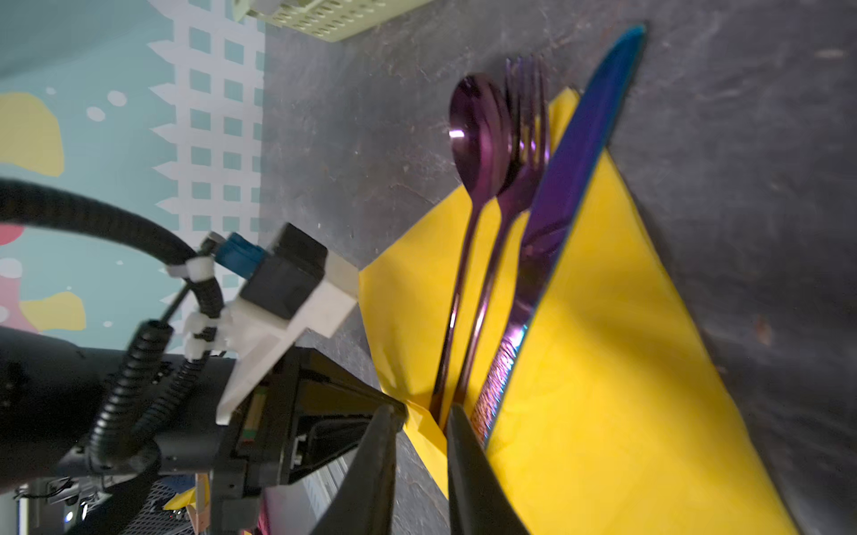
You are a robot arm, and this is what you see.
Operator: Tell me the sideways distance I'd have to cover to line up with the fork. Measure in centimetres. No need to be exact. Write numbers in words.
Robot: five centimetres right
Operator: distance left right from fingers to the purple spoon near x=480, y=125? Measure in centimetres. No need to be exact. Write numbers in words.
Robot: three centimetres right
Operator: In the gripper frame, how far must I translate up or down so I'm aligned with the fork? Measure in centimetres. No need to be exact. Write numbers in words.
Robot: ten centimetres up
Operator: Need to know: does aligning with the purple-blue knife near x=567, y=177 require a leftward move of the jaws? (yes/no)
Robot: no
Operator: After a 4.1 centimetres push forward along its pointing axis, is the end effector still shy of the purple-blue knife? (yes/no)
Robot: yes
